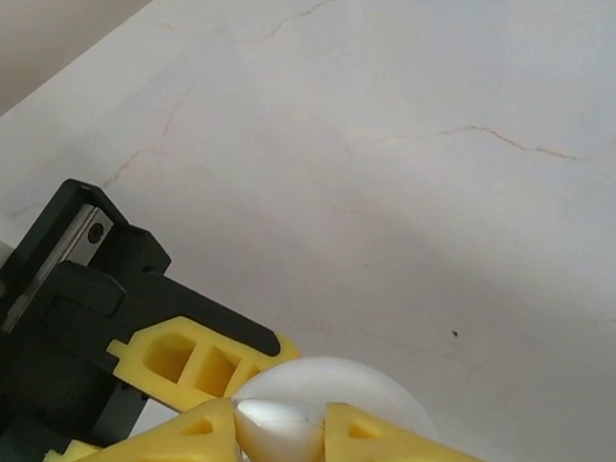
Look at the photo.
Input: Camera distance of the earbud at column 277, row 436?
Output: 8.1 centimetres.
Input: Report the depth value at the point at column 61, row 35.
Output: 58.5 centimetres.
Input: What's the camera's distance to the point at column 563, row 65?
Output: 37.4 centimetres.
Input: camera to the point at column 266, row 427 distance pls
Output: 8.1 centimetres.
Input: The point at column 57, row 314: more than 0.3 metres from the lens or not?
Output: No.
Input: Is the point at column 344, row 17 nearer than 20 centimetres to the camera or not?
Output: No.
